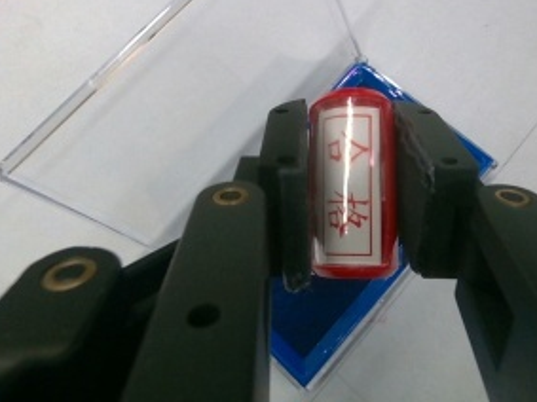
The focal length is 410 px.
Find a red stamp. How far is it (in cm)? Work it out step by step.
Pixel: (351, 196)
Edges: (350, 90), (355, 277)
Size in pixels = √((355 - 350)² + (277 - 90)²) = 187 px
Physical size ≈ 4.7 cm
Depth = focal length · physical size / size in pixels = 410 · 4.7 / 187 = 10.3 cm
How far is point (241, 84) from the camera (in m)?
0.226
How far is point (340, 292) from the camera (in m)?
0.182
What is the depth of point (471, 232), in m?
0.082
